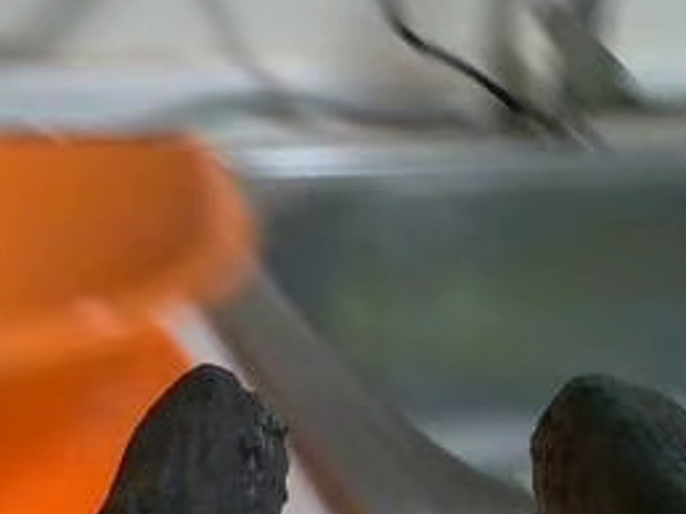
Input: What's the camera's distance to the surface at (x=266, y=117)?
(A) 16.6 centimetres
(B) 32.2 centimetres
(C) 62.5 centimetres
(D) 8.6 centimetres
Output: C
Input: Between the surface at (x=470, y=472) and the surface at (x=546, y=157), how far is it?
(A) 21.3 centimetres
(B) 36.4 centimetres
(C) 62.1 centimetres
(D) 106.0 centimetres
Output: B
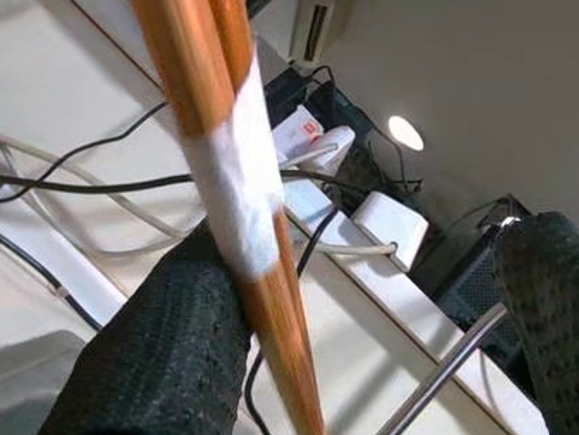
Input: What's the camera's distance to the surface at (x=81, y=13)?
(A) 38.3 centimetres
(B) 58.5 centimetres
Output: B
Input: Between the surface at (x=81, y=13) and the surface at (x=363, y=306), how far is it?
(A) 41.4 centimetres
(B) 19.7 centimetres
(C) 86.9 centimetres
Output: A
